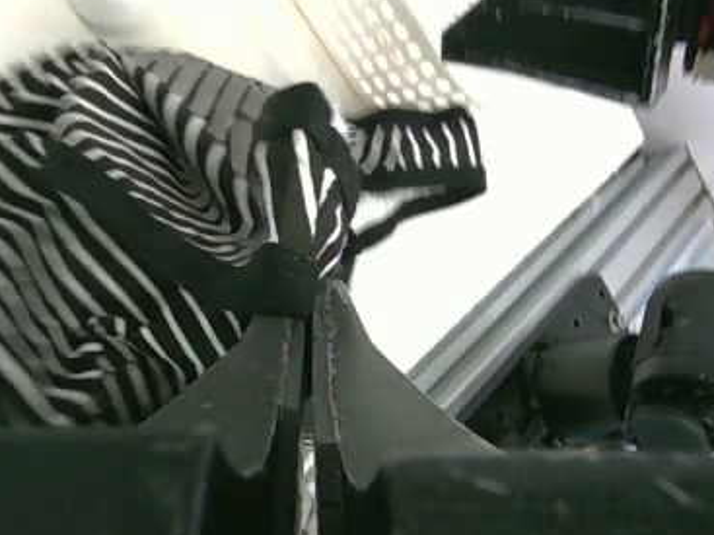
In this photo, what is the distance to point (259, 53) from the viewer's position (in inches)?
15.47

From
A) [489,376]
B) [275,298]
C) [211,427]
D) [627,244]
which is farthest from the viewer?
[627,244]

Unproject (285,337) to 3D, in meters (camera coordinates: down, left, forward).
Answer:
(0.010, 0.011, 0.112)

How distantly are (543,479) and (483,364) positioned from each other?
1.418 feet

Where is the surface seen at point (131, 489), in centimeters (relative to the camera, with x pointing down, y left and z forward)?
(1.0, 1.0, 3.3)

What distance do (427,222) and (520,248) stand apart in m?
0.09

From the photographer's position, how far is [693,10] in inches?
8.74

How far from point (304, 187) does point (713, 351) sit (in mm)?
293

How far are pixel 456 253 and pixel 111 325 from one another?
24.9 centimetres

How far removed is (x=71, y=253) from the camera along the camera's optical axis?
0.27 metres

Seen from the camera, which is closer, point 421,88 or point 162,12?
point 162,12

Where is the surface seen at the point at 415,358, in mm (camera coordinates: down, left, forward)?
(50, -31, 427)

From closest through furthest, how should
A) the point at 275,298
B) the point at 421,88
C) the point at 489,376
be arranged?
the point at 275,298 → the point at 421,88 → the point at 489,376

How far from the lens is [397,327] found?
42.3 centimetres

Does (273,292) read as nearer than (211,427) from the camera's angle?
No

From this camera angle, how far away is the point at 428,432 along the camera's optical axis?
8.0 cm

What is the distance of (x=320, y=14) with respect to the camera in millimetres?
397

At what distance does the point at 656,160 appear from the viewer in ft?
2.18

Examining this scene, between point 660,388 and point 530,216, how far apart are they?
0.567 ft

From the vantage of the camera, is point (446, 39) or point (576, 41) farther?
point (446, 39)

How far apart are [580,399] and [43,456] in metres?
0.43

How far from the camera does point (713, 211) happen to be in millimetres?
689

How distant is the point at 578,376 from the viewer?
441mm
